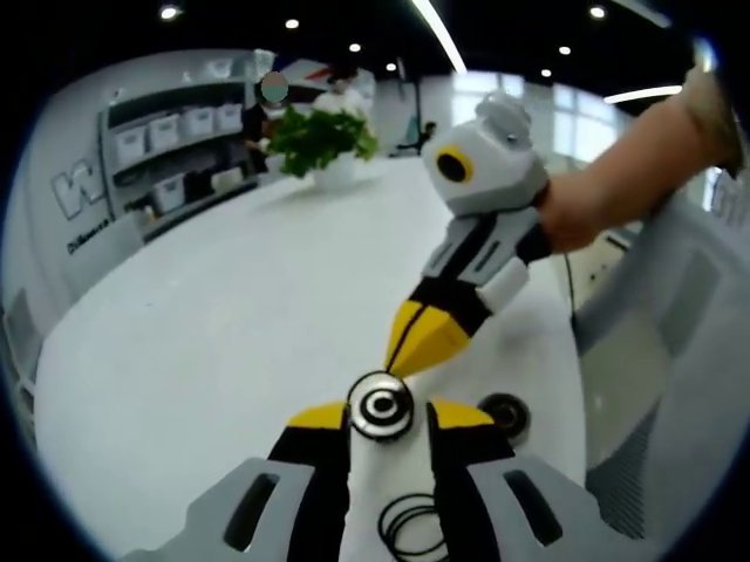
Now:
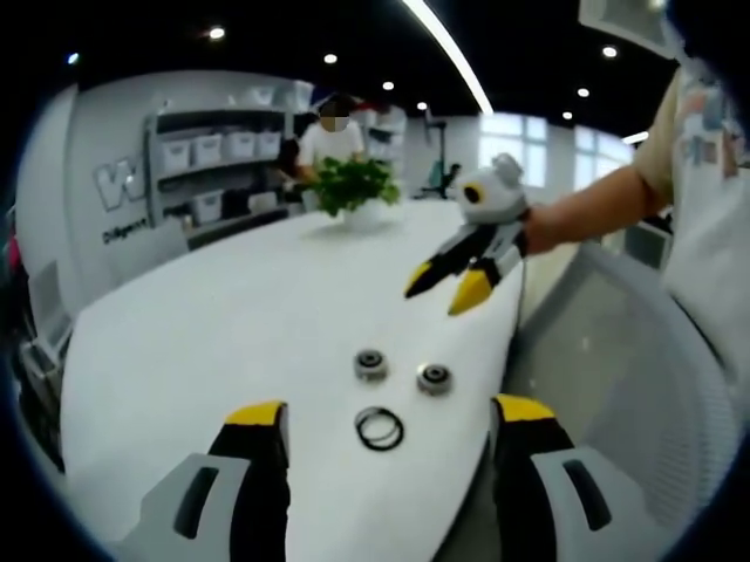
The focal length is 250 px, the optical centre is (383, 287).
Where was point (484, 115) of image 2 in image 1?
[457, 73]
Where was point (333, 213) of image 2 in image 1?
[301, 174]
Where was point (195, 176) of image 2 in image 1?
[153, 164]
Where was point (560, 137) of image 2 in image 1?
[538, 95]
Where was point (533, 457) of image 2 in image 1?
on the gripper
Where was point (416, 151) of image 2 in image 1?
[388, 112]
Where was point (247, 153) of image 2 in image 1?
[207, 130]
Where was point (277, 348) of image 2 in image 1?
[224, 382]
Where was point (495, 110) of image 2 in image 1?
[468, 69]
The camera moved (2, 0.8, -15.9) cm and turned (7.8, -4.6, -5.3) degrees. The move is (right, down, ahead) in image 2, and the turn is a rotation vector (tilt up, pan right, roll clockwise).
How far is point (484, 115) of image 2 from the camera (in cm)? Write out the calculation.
Same point in image 1: (457, 73)
Lens distortion: too large to triangulate
Depth ≈ 381.0 cm
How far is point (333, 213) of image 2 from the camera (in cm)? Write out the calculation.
Same point in image 1: (301, 174)
Lens distortion: too large to triangulate
Depth ≈ 91.8 cm
